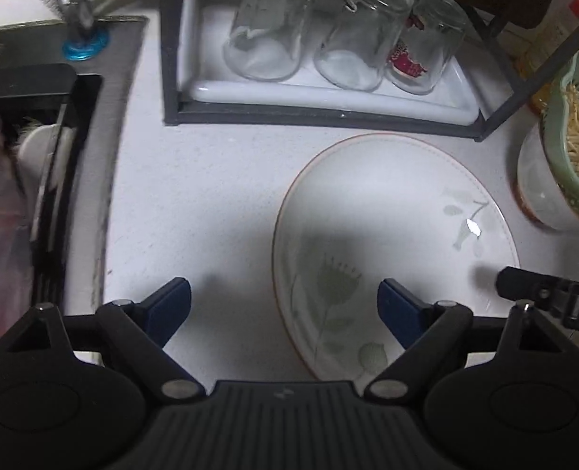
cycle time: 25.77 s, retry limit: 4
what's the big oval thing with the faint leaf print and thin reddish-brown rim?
It's a white plate.
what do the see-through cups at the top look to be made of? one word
Glass
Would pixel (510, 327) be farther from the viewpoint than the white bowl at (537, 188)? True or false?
false
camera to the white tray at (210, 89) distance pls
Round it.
22 centimeters
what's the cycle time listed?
The cycle time is 25.77 s.
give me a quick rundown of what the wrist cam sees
The black gripper is over a pale patterned surface with a white oval item decorated with faint leaf shapes in front of it. Clear vessels stand in a dark-framed rack at the top, and there are bowls at the right edge. Some dark, cluttered items run along the left side.
